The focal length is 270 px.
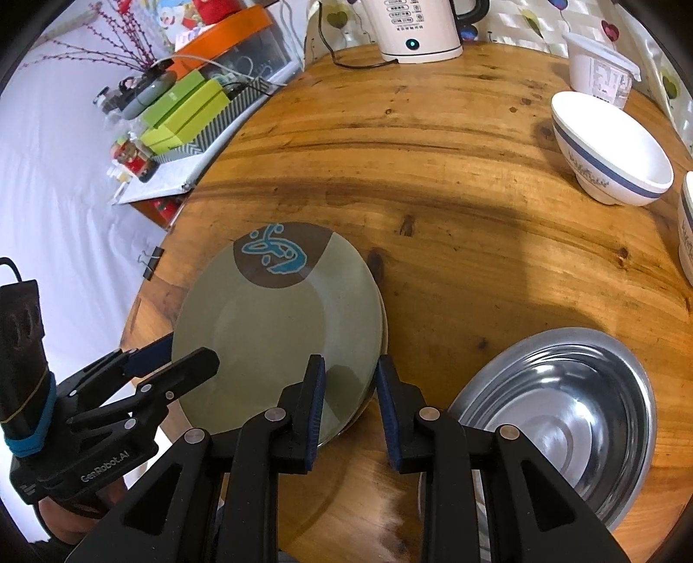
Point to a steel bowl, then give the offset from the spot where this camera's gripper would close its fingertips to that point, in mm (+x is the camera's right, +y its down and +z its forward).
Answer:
(558,416), offset (112, 29, -33)

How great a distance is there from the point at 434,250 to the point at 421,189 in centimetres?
5.6

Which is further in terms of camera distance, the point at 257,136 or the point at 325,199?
the point at 257,136

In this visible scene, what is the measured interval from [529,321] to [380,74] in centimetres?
38.8

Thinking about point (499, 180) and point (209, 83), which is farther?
point (209, 83)

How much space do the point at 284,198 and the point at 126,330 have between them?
30.2 cm

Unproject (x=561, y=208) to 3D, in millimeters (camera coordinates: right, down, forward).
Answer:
(160, -63, 142)

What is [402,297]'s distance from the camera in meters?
0.164

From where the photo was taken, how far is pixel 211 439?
0.065 meters

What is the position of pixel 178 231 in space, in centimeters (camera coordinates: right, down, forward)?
(-23.3, -8.5, 30.9)

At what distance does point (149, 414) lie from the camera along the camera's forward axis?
0.307 feet

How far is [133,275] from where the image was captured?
88.0 centimetres

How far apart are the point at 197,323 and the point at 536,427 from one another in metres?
0.227

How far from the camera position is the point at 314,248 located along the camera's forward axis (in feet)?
0.514

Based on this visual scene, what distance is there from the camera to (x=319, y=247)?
155 mm

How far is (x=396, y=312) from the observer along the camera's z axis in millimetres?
162

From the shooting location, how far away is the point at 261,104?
45.9cm

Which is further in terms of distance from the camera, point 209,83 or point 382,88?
point 209,83
